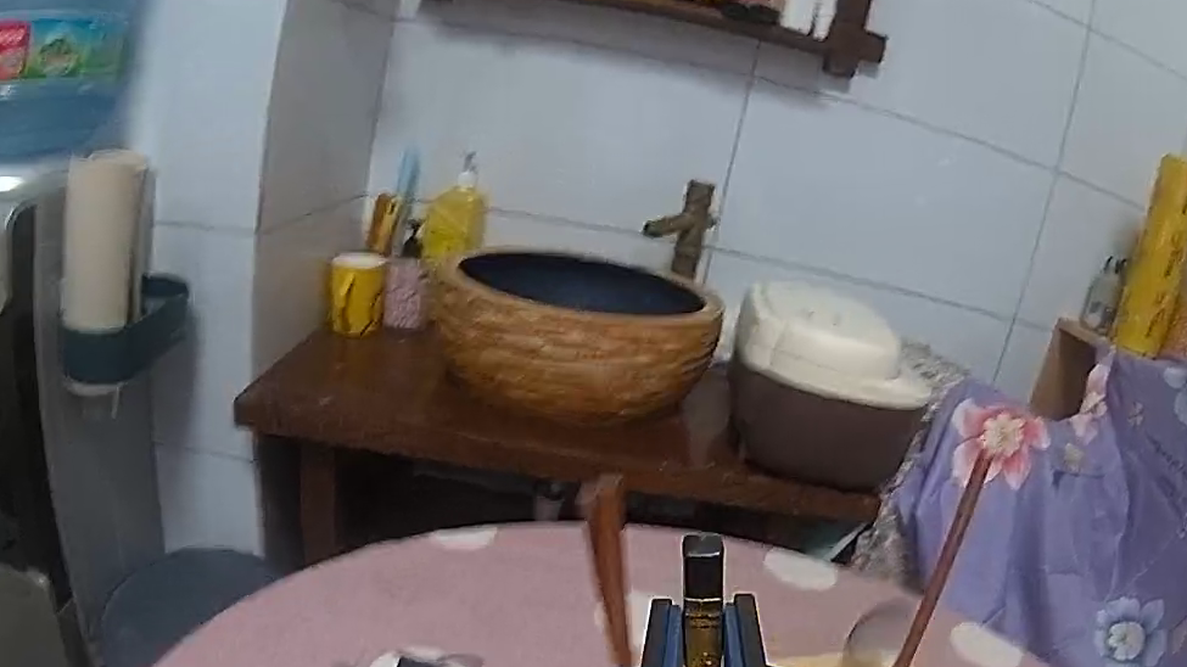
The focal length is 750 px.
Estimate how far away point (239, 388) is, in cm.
80.8
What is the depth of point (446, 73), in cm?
104.5
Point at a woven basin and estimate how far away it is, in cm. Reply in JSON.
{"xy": [576, 340], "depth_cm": 80.4}
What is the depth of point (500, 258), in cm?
104.3
